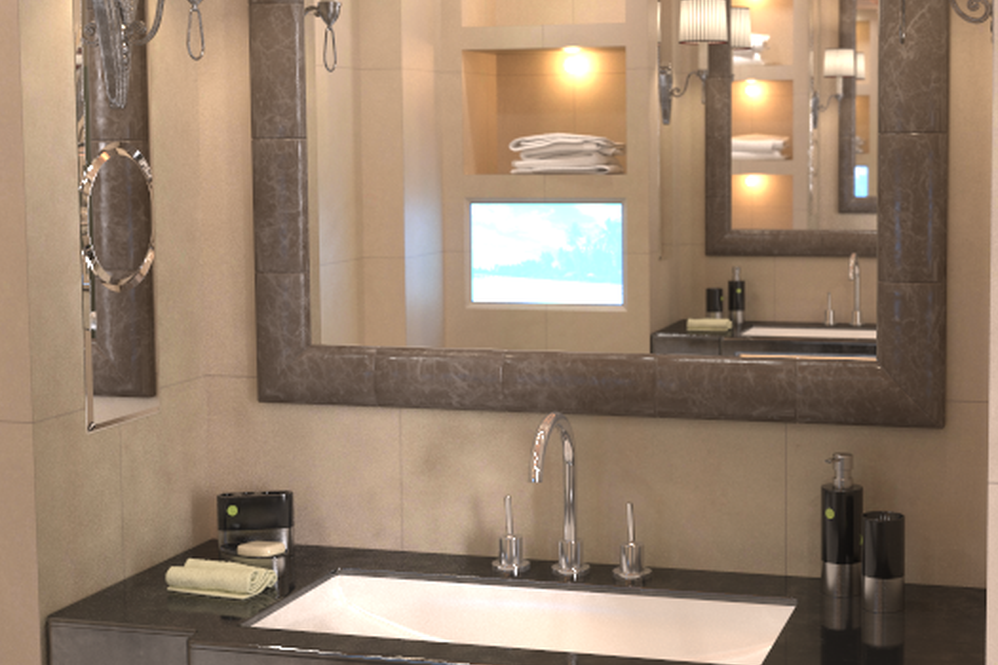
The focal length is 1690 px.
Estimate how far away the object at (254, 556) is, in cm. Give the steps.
Opposite edges: (221, 542), (287, 559)
Actual size: about 10.8 cm
Size in pixels = sqrt((287 - 221)^2 + (559 - 542)^2) = 68 px
Depth = focal length * actual size / size in pixels = 1690 * 10.8 / 68 = 268.4 cm
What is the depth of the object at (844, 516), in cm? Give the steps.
Opposite edges: (842, 452), (842, 599)
Actual size: about 21.9 cm
Size in pixels = 599 - 452 = 147 px
Depth = focal length * actual size / size in pixels = 1690 * 21.9 / 147 = 251.8 cm
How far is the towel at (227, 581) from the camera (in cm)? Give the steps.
Opposite edges: (165, 574), (276, 584)
Actual size: about 16.8 cm
Size in pixels = sqrt((276 - 165)^2 + (584 - 574)^2) = 111 px
Depth = focal length * actual size / size in pixels = 1690 * 16.8 / 111 = 255.8 cm
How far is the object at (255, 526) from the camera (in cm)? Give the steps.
Opposite edges: (217, 522), (293, 522)
Actual size: about 12.4 cm
Size in pixels = 293 - 217 = 76 px
Depth = focal length * actual size / size in pixels = 1690 * 12.4 / 76 = 275.7 cm
